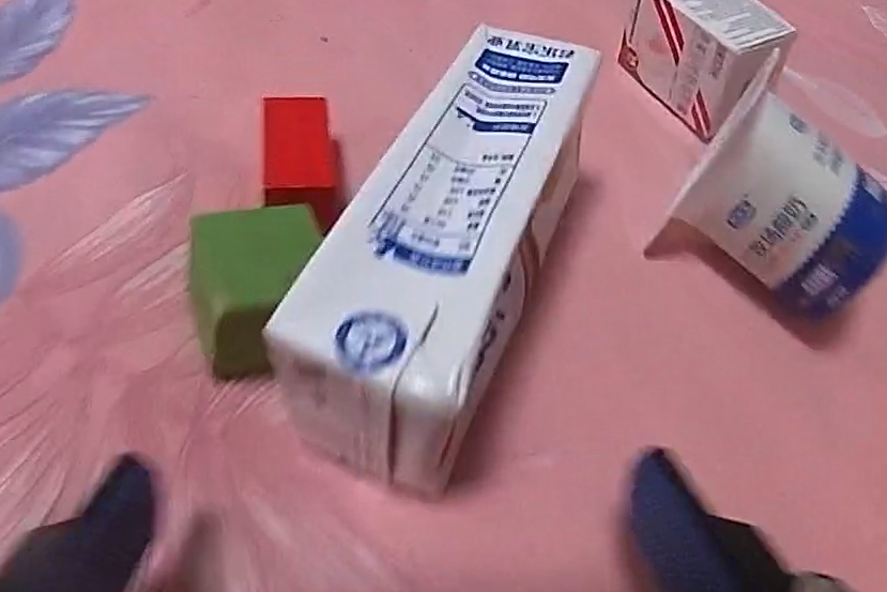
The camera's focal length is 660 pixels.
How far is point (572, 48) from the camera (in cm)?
17.0
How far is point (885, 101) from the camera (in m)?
0.261
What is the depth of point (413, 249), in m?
0.126
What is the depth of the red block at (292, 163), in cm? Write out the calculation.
True size ~ 2.1 cm
Edge pixels: (262, 163), (340, 163)
Size in the image = 340 - 262 = 78 px
Distance from the camera = focal length * true size / size in the image = 660 * 2.1 / 78 = 17.8 cm
